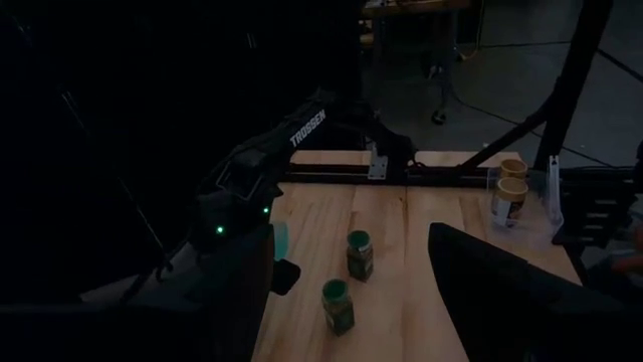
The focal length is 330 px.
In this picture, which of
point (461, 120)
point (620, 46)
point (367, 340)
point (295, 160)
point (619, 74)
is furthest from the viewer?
point (620, 46)

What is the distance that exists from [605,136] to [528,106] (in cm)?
69.0

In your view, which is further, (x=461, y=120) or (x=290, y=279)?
(x=461, y=120)

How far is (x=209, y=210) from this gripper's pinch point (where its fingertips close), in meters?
0.358

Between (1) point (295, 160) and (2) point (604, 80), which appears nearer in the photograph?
(1) point (295, 160)

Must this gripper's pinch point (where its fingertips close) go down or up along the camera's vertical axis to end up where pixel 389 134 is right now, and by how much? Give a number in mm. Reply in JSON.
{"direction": "up", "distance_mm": 140}

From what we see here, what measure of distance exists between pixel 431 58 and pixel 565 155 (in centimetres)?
166.4

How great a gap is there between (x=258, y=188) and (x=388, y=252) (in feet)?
1.309

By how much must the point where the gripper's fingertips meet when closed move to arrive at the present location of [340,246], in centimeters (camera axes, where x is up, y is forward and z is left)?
(-13.1, 66.9, -2.8)

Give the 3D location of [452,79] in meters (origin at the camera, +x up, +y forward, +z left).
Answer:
(1.170, 3.643, -1.446)

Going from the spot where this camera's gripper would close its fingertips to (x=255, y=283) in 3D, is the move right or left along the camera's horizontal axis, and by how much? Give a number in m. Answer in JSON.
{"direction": "left", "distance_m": 0.028}

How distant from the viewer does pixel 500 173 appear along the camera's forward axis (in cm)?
77.2

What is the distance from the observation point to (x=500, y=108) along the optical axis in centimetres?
300.7

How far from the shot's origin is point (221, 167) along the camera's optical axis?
1.614 feet

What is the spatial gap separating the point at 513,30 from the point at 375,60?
9.599 ft

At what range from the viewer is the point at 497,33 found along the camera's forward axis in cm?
449.9

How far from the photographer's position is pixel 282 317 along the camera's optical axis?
0.645 metres

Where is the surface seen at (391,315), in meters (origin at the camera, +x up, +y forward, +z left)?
(-0.252, 0.623, -0.129)

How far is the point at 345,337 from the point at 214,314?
1.966ft

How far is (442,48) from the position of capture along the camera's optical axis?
3.093m

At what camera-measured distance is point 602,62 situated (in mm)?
3497

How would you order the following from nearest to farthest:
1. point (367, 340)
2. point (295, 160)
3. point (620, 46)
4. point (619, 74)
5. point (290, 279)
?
point (290, 279) < point (367, 340) < point (295, 160) < point (619, 74) < point (620, 46)

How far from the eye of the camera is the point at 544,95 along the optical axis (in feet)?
10.228

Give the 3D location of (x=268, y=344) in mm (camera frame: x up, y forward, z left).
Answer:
(-299, 605, 103)

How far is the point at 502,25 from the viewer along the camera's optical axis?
476.6 centimetres

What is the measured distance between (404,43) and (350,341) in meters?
3.182
